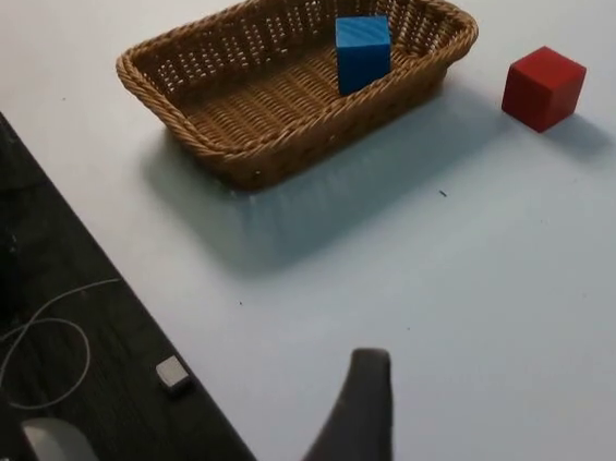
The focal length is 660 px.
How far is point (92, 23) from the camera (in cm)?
75.7
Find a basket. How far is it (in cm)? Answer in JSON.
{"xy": [241, 80], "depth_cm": 66.5}
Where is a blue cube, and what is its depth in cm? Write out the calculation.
Pixel: (362, 36)
Edges: (337, 56), (389, 56)
Span in the image = 389 − 337 = 52 px
Physical span ≈ 4.8 cm
Depth = focal length × physical span ÷ span in the image = 660 × 4.8 ÷ 52 = 60.9 cm
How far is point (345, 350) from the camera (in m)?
0.46
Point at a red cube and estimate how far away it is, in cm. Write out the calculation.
Pixel: (543, 82)
Edges: (524, 122), (560, 54)
Span in the image = √((560 − 524)² + (122 − 54)²) = 77 px
Physical span ≈ 6.8 cm
Depth = focal length × physical span ÷ span in the image = 660 × 6.8 ÷ 77 = 58.3 cm
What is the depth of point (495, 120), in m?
0.63
